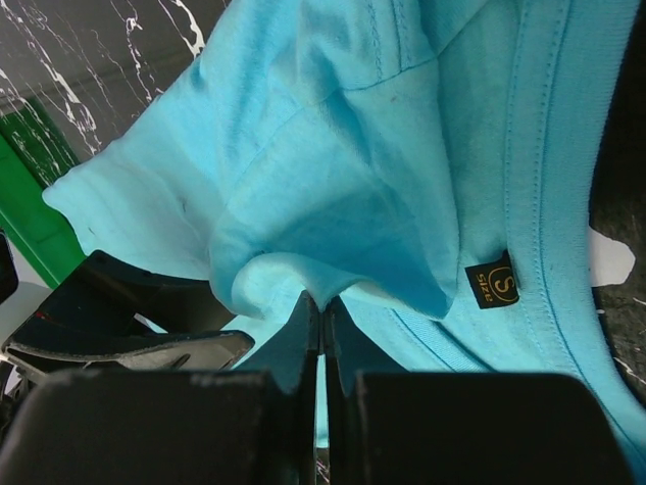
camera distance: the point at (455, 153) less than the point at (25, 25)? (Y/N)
Y
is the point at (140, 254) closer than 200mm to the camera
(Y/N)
N
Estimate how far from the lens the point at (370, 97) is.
The camera is separated from the point at (370, 97) by 127mm.
